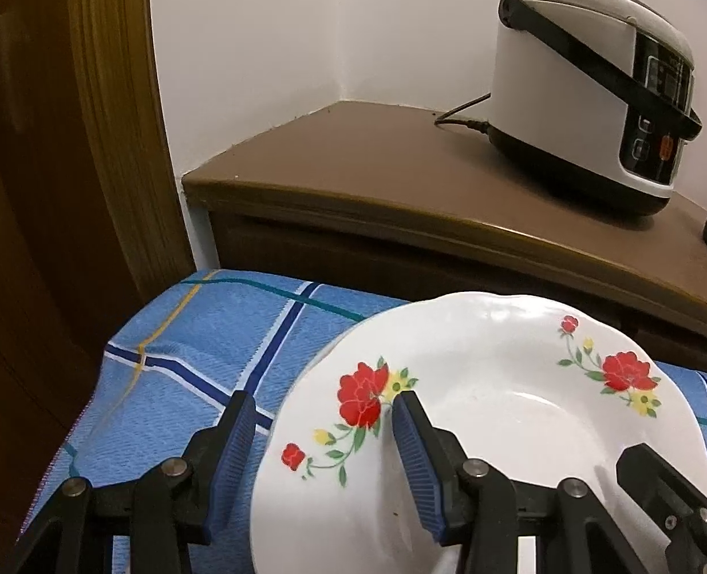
pixel (x=357, y=562) camera depth (cm): 8.2
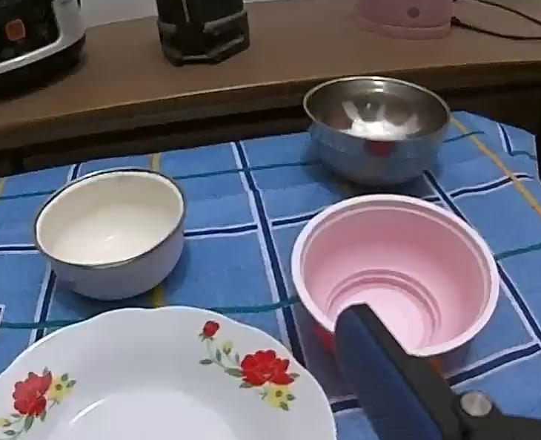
pixel (x=0, y=61) camera depth (cm): 42.7
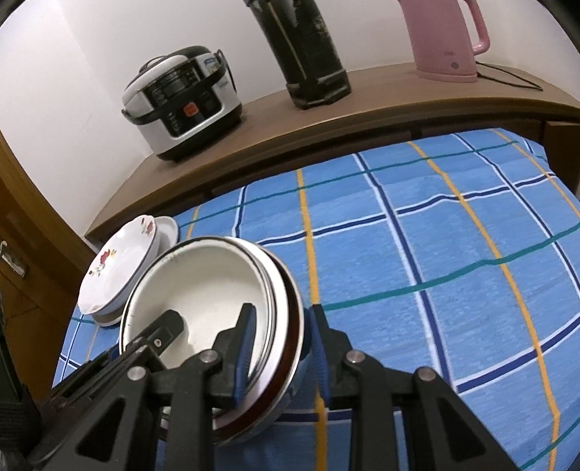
pixel (x=225, y=318) camera depth (cm): 15.0
